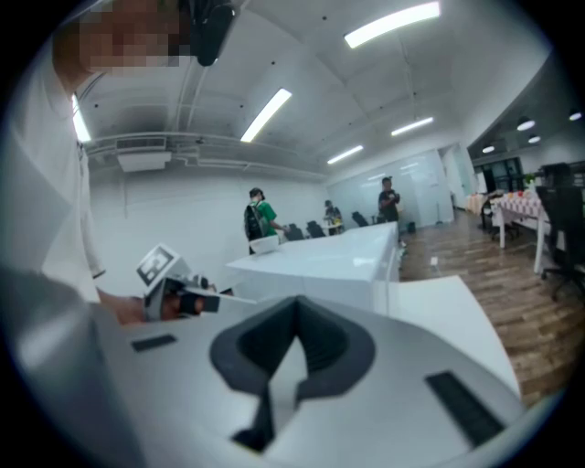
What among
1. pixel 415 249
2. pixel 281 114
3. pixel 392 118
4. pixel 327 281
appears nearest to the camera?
pixel 327 281

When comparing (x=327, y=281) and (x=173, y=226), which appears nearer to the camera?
(x=327, y=281)

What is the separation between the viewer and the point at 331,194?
18.538ft

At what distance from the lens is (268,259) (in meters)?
0.366

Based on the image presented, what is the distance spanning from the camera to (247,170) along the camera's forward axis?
3.561 meters

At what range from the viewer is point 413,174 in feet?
11.358

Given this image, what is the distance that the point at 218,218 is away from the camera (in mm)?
2940

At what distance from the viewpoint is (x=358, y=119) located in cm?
342.2

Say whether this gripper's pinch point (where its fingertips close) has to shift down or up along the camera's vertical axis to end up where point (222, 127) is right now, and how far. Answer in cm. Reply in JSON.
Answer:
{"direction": "up", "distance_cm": 241.4}

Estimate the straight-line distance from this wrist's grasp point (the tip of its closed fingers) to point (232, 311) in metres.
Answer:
0.079

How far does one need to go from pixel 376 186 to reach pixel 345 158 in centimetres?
169.4

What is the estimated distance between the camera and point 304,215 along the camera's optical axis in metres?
4.795

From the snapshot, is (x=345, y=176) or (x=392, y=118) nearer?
(x=392, y=118)

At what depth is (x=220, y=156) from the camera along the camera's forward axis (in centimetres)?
283.2

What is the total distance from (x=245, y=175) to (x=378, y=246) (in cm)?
395.1

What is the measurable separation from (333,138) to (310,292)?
531.7cm

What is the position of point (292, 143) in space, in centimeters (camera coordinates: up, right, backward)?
(286.7, -14.2, -414.8)

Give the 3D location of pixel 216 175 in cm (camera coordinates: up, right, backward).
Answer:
(131.2, -198.1, -299.7)

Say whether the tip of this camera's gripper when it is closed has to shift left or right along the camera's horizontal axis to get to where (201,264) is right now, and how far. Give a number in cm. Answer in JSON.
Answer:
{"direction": "left", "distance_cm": 200.1}

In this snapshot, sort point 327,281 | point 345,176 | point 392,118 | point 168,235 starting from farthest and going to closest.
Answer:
point 345,176 → point 392,118 → point 168,235 → point 327,281

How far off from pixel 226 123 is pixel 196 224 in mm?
2361

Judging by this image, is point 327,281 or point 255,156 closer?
point 327,281

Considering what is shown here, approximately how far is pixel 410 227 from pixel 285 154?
472.4 cm

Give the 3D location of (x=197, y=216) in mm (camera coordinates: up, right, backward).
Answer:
(280, -2156, -2632)

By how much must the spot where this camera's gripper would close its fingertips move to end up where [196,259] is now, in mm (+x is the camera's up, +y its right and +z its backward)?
(-581, -2093, -2369)

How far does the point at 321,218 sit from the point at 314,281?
532.3 cm

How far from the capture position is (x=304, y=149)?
4728 millimetres
